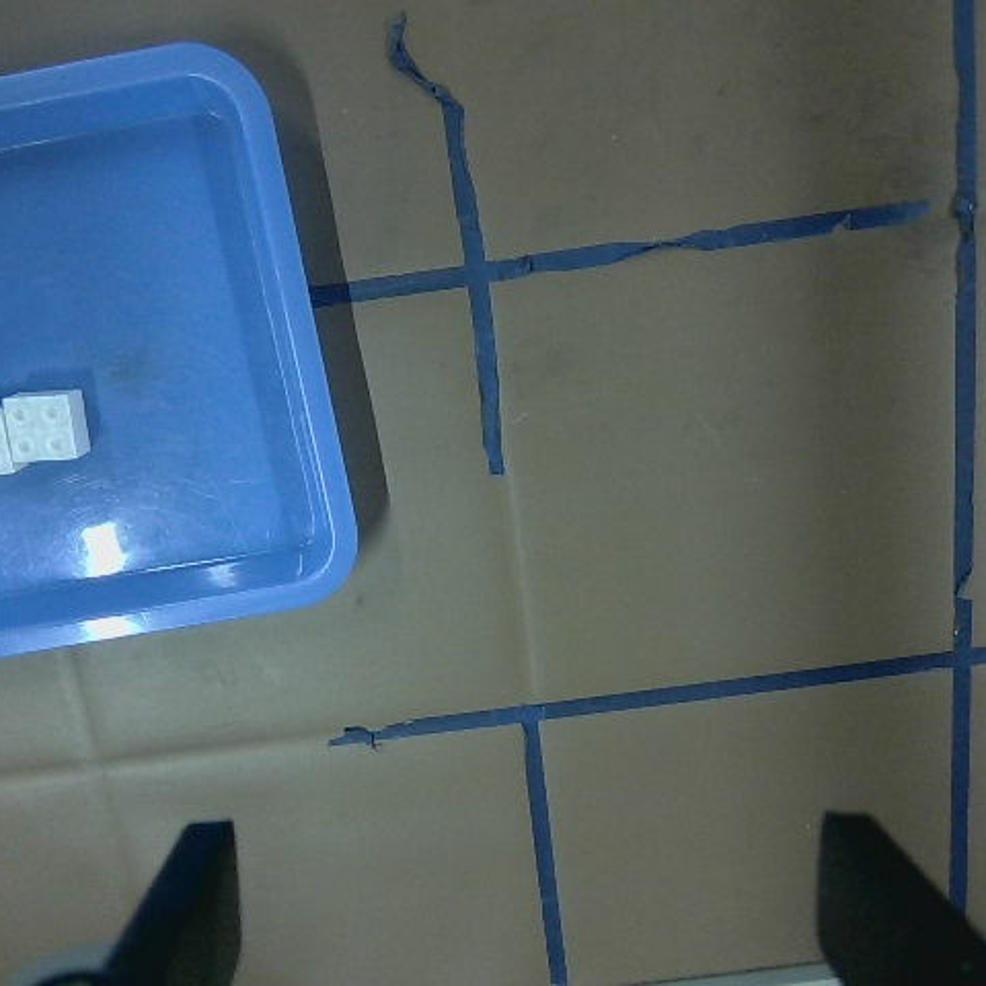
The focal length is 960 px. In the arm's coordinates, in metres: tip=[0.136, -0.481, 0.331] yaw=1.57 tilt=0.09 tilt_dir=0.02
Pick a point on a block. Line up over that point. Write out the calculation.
Block: pixel (48, 422)
Where the gripper would land: (475, 473)
Error right in the image: about -0.206 m
Error up in the image: about 0.033 m
Image right, in the arm's axes = (cos(yaw), sin(yaw)) = (cos(1.57), sin(1.57)) = (0.001, 1.000)
Image up, in the arm's axes = (-sin(yaw), cos(yaw)) = (-1.000, 0.001)
Move = error right * image right + error up * image up = -0.206 * (0.001, 1.000) + 0.033 * (-1.000, 0.001) = (-0.033, -0.206) m
Goal = tip + move = (0.136, -0.481) + (-0.033, -0.206) = (0.103, -0.687) m
Length of the move = sqrt((-0.033)^2 + (-0.206)^2) = 0.209 m
Lined up to begin with (within 0.02 m)? 0.209 >= 0.02, so no
